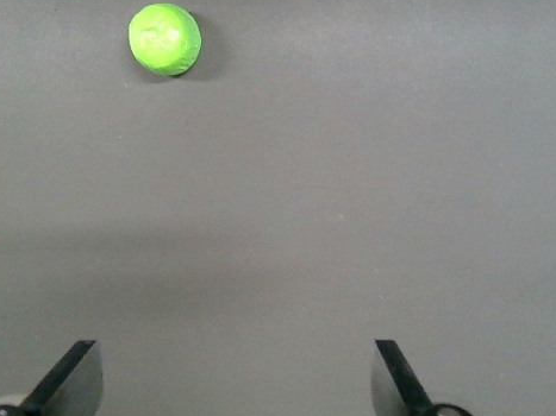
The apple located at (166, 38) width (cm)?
8.0 centimetres

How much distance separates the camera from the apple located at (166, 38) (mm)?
471 millimetres

